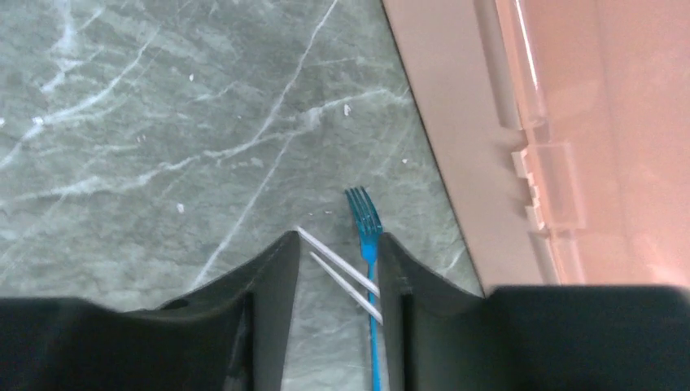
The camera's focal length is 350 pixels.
> What is the current distance between the fingertips and the white stick @ <331, 272>? Roughly is fine.
131 millimeters
> Tell me the distance between the camera and the blue fork. Roughly is fine.
273 millimeters
> Is the blue fork to the gripper's left or to its right?
right
